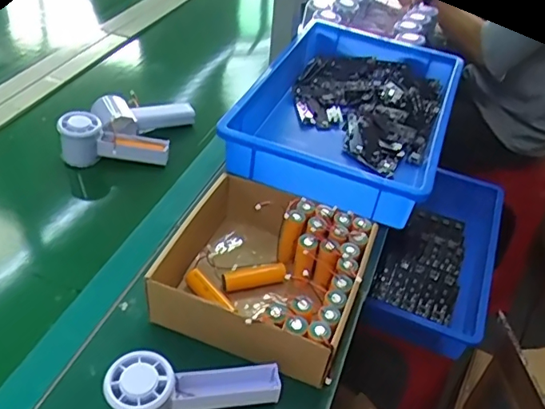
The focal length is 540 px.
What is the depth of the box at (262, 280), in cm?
57.7
